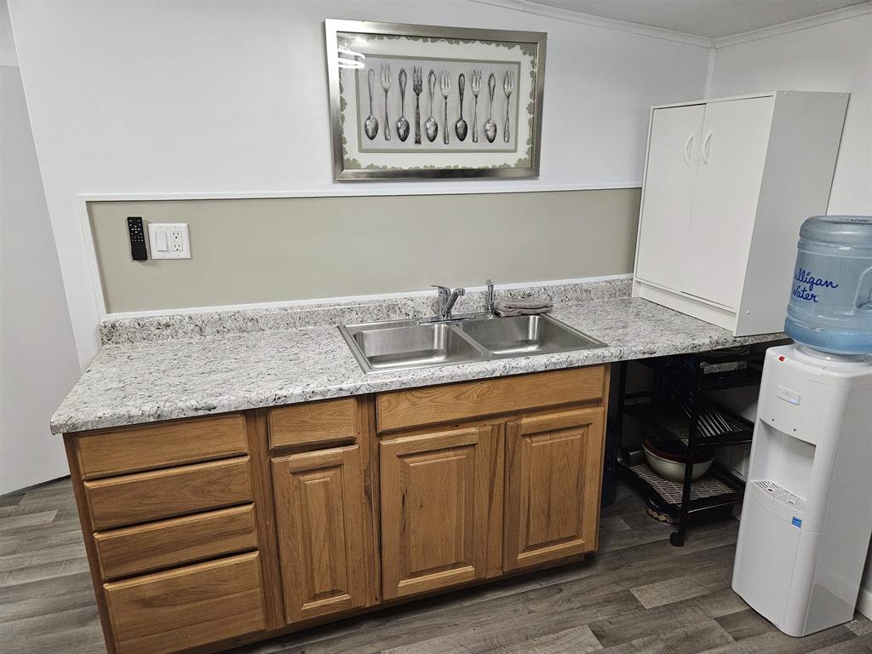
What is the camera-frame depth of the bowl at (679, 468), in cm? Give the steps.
Edge pixels: (643, 451), (710, 465)
True span across the view ≈ 30.5 cm
Span in pixels = √((710 - 643)² + (465 - 451)²) = 68 px
Focal length ≈ 580 px
Distance = focal length × true span / span in pixels = 580 × 30.5 / 68 = 260.1 cm
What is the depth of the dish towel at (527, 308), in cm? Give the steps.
Edge pixels: (493, 308), (553, 306)
True span across the view ≈ 24.7 cm
Span in pixels = √((553 - 493)² + (308 - 306)²) = 60 px
Distance = focal length × true span / span in pixels = 580 × 24.7 / 60 = 238.8 cm
